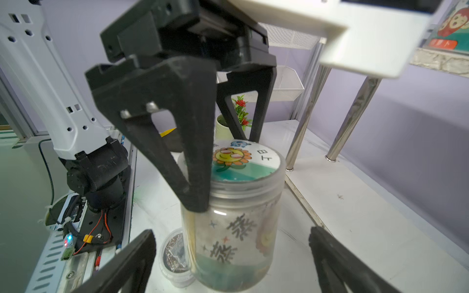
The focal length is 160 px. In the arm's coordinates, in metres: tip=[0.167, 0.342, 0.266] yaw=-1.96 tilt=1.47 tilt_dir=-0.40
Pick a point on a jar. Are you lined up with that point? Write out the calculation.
Jar: at (230, 234)
Where the gripper would land, going straight down: (229, 252)
Gap right in the picture ≈ -0.001 m
Gap up in the picture ≈ 0.004 m
Picture right, in the arm's axes = (cos(yaw), sin(yaw)) = (cos(-1.96), sin(-1.96)) = (-0.379, -0.925)
Picture up, in the arm's axes = (-sin(yaw), cos(yaw)) = (0.925, -0.379)
Move = gap right · picture right + gap up · picture up = -0.001 · (-0.379, -0.925) + 0.004 · (0.925, -0.379) = (0.004, -0.001) m
Target = tip + move = (0.167, 0.342) + (0.004, -0.001) = (0.171, 0.341) m
Distance to move = √(0.004² + (-0.001)²) = 0.004 m
Lined up (within 0.02 m)? 0.004 < 0.02, so yes
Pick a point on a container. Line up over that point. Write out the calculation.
Container: at (171, 258)
Where the gripper would land, going straight down: (229, 252)
Gap right in the picture ≈ -0.069 m
Gap up in the picture ≈ 0.067 m, ignoring height (the point only appears below the landing spot because of the viewpoint)
Picture right, in the arm's axes = (cos(yaw), sin(yaw)) = (cos(-1.96), sin(-1.96)) = (-0.379, -0.925)
Picture up, in the arm's axes = (-sin(yaw), cos(yaw)) = (0.925, -0.379)
Move = gap right · picture right + gap up · picture up = -0.069 · (-0.379, -0.925) + 0.067 · (0.925, -0.379) = (0.088, 0.038) m
Target = tip + move = (0.167, 0.342) + (0.088, 0.038) = (0.255, 0.380) m
Distance to move = √(0.088² + 0.038²) = 0.096 m
Lined up to begin with (within 0.02 m)? 0.096 ≥ 0.02, so no
